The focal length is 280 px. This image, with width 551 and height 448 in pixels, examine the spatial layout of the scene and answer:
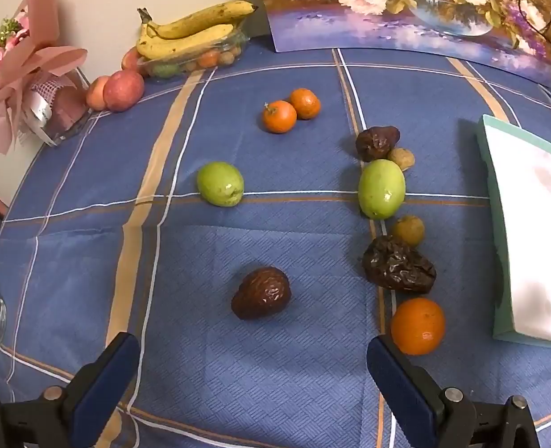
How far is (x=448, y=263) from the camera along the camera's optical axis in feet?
0.614

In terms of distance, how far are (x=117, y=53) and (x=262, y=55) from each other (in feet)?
1.078

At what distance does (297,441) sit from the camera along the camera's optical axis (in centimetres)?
14.2

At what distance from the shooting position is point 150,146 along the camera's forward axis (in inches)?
12.34

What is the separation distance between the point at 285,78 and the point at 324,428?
0.382m

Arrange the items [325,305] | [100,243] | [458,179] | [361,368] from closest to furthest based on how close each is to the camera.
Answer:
[361,368], [325,305], [458,179], [100,243]

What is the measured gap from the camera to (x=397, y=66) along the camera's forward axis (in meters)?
0.321

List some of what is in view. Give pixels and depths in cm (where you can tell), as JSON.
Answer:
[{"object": "dark date", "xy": [261, 293], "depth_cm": 17.6}, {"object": "larger wrinkled date", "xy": [398, 269], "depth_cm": 16.8}, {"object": "pink bouquet", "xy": [19, 56]}]

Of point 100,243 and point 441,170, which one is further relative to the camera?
point 100,243

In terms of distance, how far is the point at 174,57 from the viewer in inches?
14.16

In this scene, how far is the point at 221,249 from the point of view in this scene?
0.739 ft

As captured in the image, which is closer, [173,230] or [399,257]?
[399,257]

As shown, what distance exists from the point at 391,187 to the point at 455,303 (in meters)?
0.102

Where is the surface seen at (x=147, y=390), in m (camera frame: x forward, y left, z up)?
(0.172, 0.102, -0.133)

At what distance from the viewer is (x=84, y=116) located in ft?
1.370

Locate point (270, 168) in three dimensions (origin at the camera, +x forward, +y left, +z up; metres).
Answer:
(0.260, 0.005, 0.053)

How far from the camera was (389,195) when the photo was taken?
191 mm

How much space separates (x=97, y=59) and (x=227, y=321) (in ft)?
2.041
